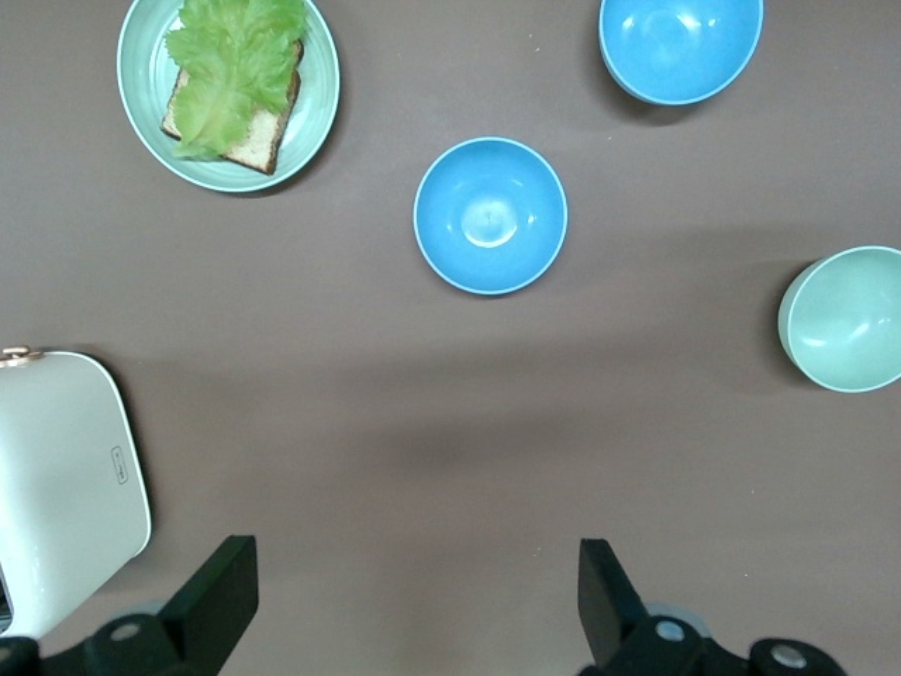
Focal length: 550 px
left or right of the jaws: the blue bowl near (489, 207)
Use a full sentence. Aligning the TCP with the blue bowl near (489, 207) requires a shift to the right.
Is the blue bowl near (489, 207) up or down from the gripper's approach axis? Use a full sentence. In the tool frame, pointing straight at the blue bowl near (489, 207) requires the gripper to move up.
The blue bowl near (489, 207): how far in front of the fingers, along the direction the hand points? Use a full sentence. For the fingertips to be even with the blue bowl near (489, 207), the arm must advance 358 mm.
